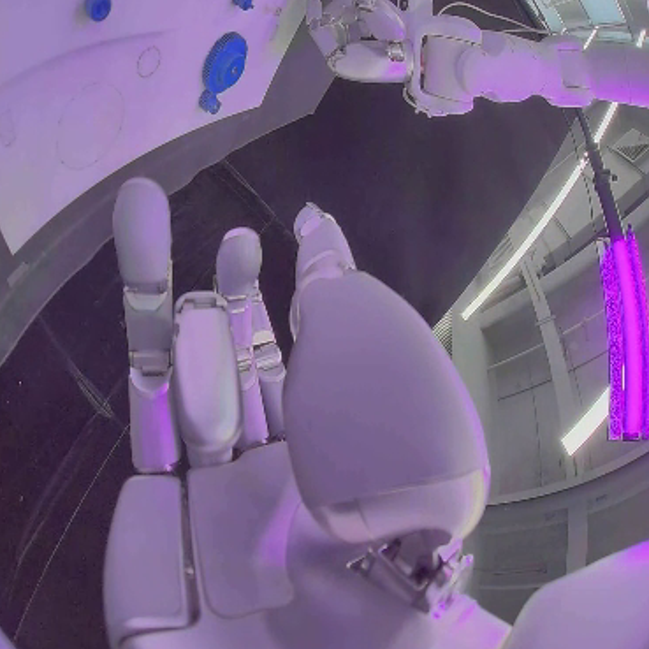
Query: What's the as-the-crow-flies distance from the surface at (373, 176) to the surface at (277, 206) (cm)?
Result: About 43.2 cm.
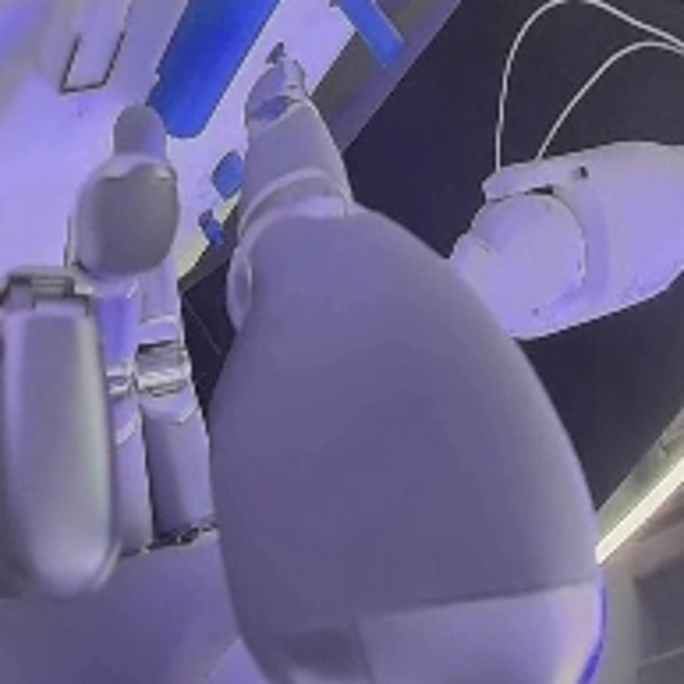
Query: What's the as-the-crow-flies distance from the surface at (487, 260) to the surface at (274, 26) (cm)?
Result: About 21.4 cm.
